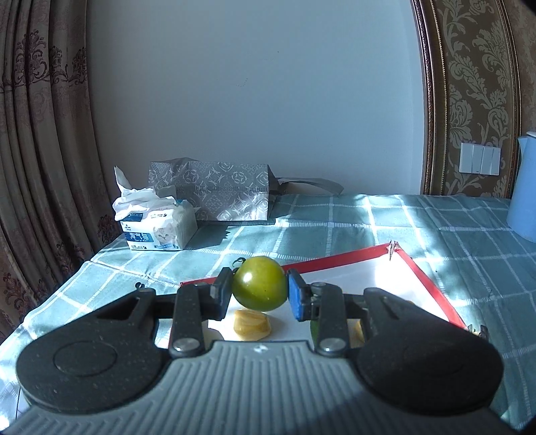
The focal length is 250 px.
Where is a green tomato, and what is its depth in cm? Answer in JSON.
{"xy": [259, 281], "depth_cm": 13.3}
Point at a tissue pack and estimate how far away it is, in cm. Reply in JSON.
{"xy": [164, 228], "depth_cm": 43.4}
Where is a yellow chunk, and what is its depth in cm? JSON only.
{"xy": [252, 325], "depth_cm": 25.1}
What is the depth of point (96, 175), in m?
0.952
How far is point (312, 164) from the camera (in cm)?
76.2
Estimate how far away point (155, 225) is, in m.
0.435
